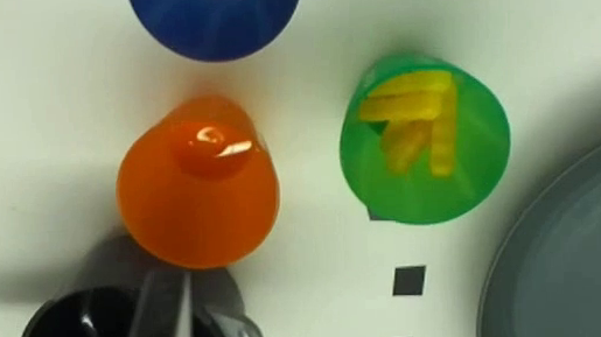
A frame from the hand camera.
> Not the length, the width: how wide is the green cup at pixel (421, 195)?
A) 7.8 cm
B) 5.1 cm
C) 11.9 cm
A) 7.8 cm
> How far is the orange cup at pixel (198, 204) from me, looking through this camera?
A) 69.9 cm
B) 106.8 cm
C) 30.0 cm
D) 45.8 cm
D) 45.8 cm
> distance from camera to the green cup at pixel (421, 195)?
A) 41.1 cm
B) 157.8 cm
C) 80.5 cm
A) 41.1 cm
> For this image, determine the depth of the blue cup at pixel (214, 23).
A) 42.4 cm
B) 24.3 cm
A) 42.4 cm
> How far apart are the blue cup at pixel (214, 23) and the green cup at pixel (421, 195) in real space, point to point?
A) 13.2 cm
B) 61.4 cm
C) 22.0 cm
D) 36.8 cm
A) 13.2 cm
